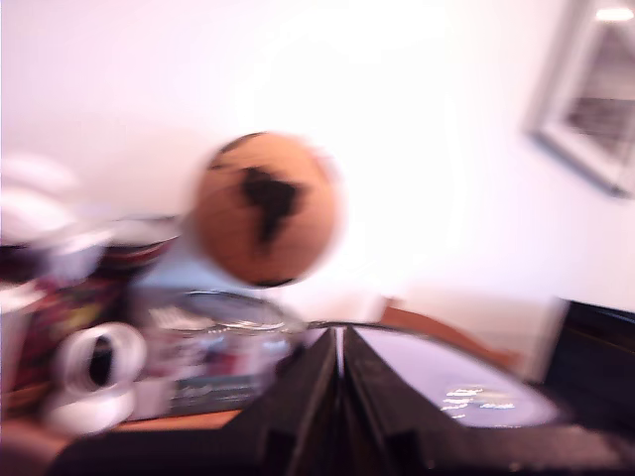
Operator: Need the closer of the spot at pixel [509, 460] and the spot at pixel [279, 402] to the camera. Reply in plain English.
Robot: The spot at pixel [509, 460] is closer.
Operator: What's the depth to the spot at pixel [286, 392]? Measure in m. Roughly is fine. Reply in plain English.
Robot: About 0.09 metres.
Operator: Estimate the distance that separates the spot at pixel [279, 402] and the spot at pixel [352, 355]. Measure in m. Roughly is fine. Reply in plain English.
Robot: Estimated: 0.03 metres.
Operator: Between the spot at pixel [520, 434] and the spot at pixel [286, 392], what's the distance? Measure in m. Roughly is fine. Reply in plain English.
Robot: That's roughly 0.05 metres.
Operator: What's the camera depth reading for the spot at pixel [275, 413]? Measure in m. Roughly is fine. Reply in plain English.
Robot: About 0.08 metres from the camera.
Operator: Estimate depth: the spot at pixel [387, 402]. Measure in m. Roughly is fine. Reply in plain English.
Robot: I'd say 0.09 metres.
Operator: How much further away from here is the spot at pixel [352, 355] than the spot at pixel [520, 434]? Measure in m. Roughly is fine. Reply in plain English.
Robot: About 0.05 metres.
